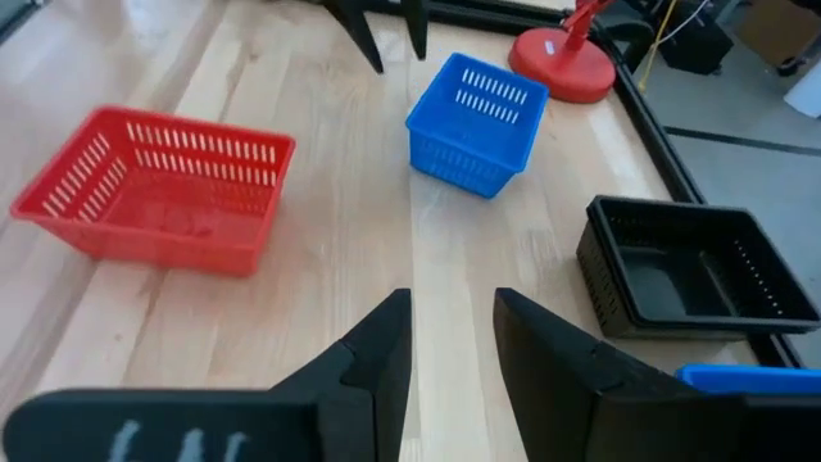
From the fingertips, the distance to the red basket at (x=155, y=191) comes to thirty-three centimetres.
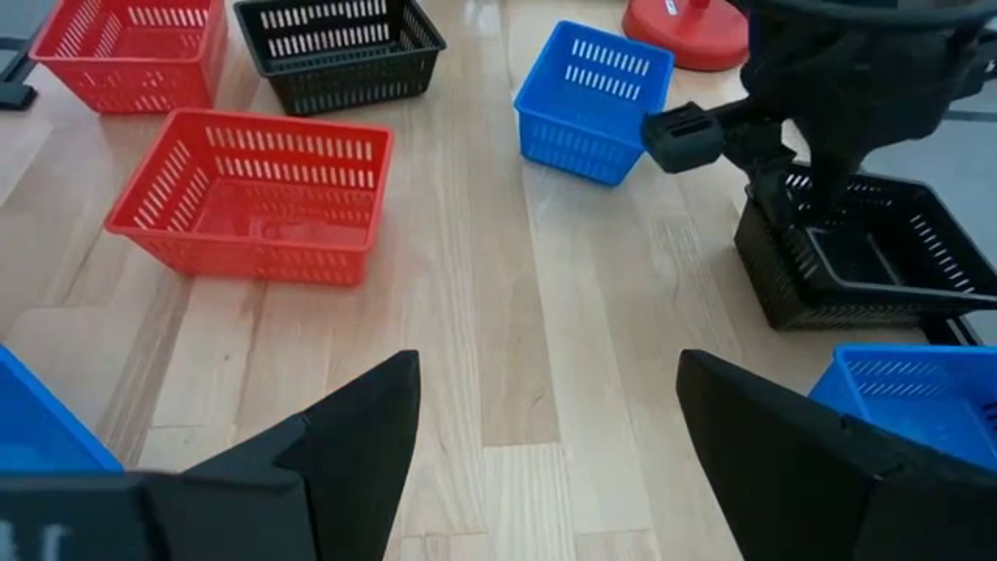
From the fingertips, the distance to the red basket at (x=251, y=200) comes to thirty-four centimetres.
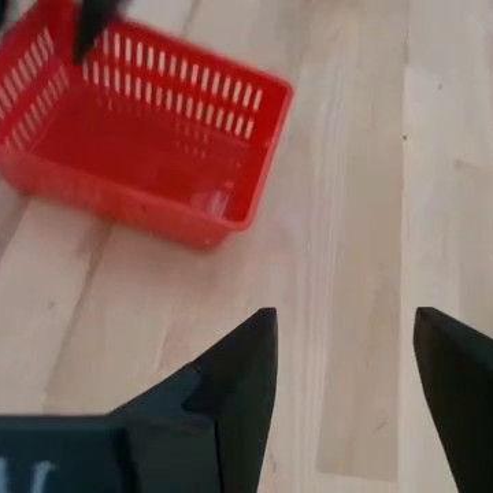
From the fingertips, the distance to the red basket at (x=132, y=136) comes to twenty-four centimetres.
